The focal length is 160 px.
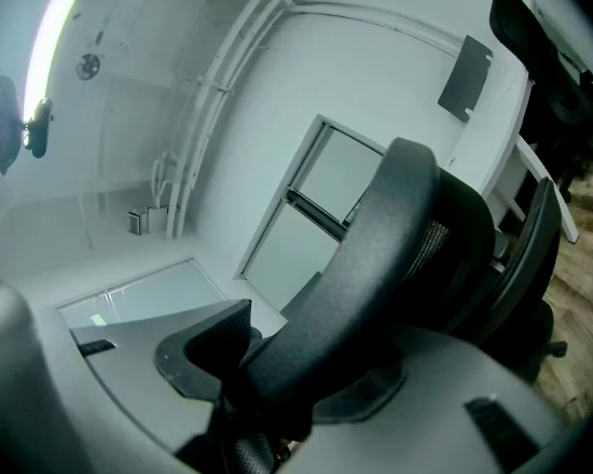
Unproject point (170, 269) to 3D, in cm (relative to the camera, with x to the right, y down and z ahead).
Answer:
(-156.1, 44.4, 171.4)

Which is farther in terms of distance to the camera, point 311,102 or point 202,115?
point 202,115

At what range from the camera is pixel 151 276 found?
1.504 metres

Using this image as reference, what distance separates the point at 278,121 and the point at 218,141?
0.873 m

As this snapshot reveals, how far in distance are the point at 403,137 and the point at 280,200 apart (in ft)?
3.922

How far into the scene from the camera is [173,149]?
161.0 centimetres

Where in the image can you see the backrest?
(370, 274)

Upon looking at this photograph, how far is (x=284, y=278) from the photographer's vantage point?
73.27 inches

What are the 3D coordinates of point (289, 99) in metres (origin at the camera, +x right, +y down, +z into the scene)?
(-0.042, -1.206, 1.157)

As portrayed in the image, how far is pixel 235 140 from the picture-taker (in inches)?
59.74

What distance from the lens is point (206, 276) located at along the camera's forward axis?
1926 millimetres

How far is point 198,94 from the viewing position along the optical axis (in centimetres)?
103.4

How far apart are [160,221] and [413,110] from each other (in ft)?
9.819

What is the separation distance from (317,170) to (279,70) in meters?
1.065

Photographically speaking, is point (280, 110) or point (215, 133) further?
point (215, 133)

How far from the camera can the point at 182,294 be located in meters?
1.602

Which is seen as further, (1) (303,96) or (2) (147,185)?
(2) (147,185)

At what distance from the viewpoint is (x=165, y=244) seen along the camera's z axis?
73.91 inches
